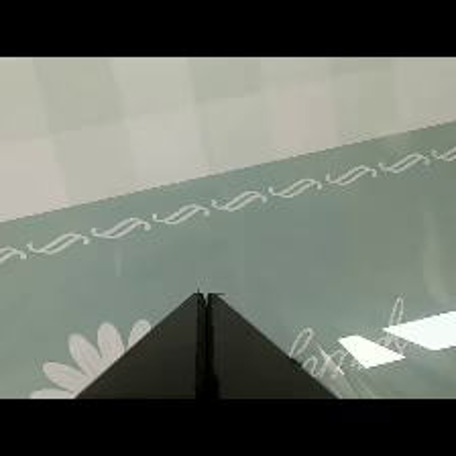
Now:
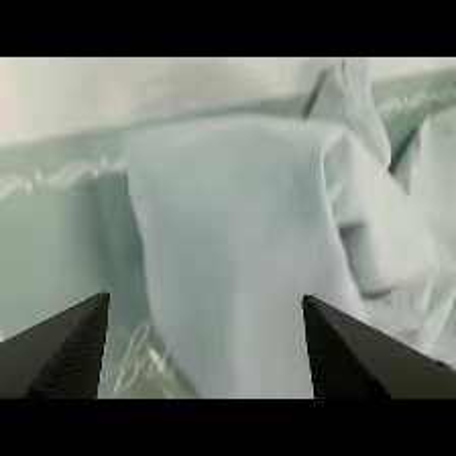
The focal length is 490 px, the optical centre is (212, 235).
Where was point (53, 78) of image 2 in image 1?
[228, 119]
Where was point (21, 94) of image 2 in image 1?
[200, 135]
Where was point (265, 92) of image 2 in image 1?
[442, 113]
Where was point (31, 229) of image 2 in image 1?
[205, 250]
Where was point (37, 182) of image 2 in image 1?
[211, 210]
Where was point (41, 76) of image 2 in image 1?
[218, 118]
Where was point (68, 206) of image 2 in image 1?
[237, 231]
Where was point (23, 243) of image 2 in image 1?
[198, 262]
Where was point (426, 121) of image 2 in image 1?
out of view
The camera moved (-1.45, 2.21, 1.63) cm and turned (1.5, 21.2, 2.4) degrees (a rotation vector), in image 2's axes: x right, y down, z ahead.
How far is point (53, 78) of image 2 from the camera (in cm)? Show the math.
Same point in image 1: (228, 119)
Lens distortion: small
With the camera's turn undone = (228, 119) rotated by (-1.5, -21.2, -2.4) degrees = (36, 129)
Shift in y = 129 - 78 = 51 px
Pixels from centre = 129 - 235 = -106 px
Depth = (focal length * move down - pixels from centre * move ahead) / shift = (490 * 2.21 - (-106) * 1.63) / 51 = (1082.9 - (-172.78)) / 51 = 1255.68 / 51 = 24.6 cm
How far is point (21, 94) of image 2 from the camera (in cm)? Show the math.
Same point in image 1: (200, 135)
Lens distortion: small
With the camera's turn undone = (200, 135) rotated by (-1.5, -21.2, -2.4) degrees = (4, 145)
Shift in y = 145 - 94 = 51 px
Pixels from centre = 145 - 235 = -90 px
Depth = (focal length * move down - pixels from centre * move ahead) / shift = (490 * 2.21 - (-90) * 1.63) / 51 = (1082.9 - (-146.7)) / 51 = 1229.6 / 51 = 24.1 cm
